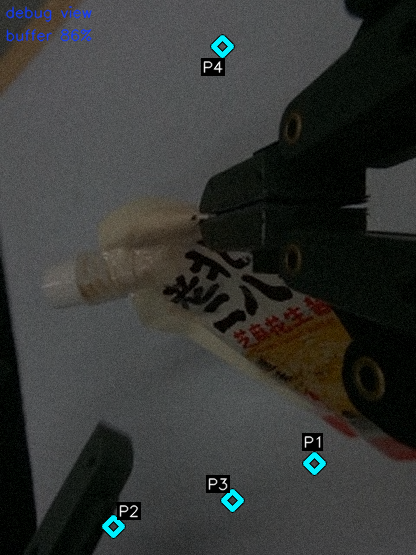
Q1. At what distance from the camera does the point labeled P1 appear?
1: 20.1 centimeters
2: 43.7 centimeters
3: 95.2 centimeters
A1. 1

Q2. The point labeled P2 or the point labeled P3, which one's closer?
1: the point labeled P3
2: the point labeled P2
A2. 1

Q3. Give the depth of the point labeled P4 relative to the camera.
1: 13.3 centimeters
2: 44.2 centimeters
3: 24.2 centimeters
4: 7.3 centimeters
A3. 3

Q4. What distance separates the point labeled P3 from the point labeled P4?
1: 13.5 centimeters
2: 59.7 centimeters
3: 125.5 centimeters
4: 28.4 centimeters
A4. 4

